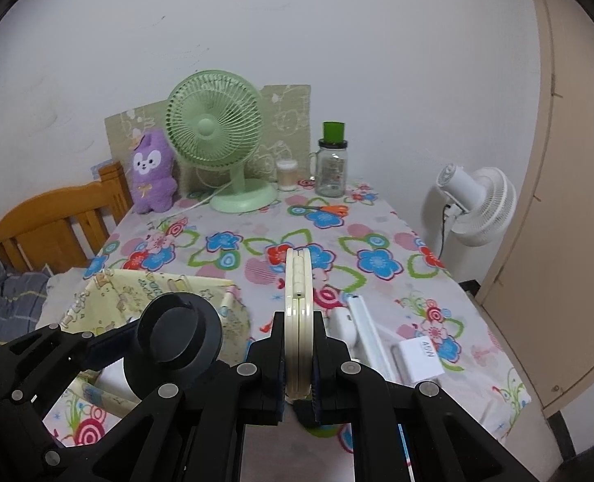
Question: What is the distance between the camera and the surface at 303,470 (millimeters)? Just the number.
Answer: 161

Question: closer one? the cream round compact at 297,315 / the surface at 248,154
Answer: cream round compact at 297,315

Question: How much distance lies between the cream round compact at 297,315 and the surface at 464,219, point to point (millimeters)? Just the number.
Answer: 811

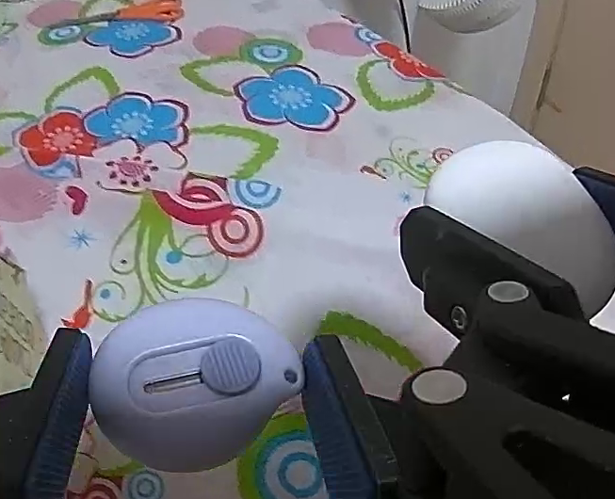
Question: What is the distance between the camera and the flowered tablecloth at 281,103 (millimeters)? Just the number.
Answer: 397

Question: closer one? the lilac egg-shaped box cutter at 191,380 / the surface at 343,158
Answer: lilac egg-shaped box cutter at 191,380

Question: How much distance lies between the flowered tablecloth at 281,103 and the surface at 495,256, point to point (millimeters)? Just the number.
Answer: 313

